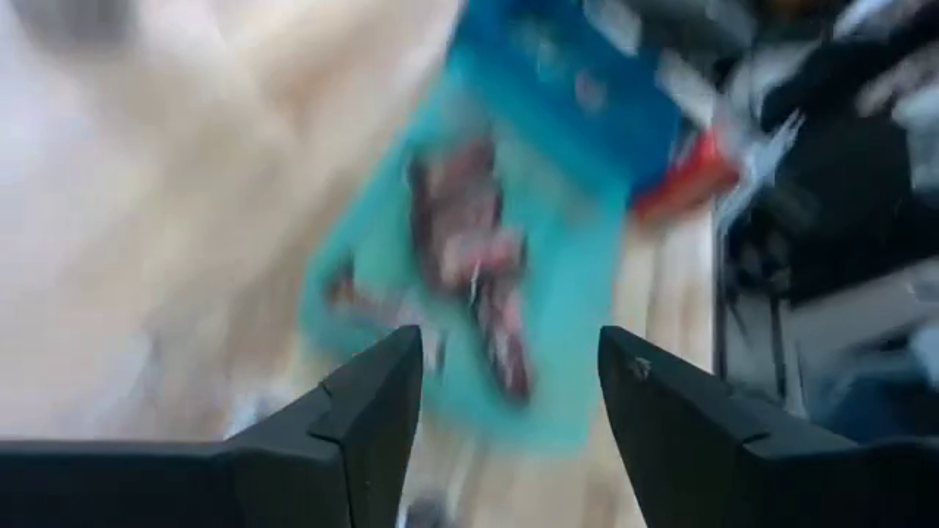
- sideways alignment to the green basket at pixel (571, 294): Right 76 millimeters
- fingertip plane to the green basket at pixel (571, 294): 289 millimeters
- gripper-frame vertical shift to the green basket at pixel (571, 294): Down 109 millimeters
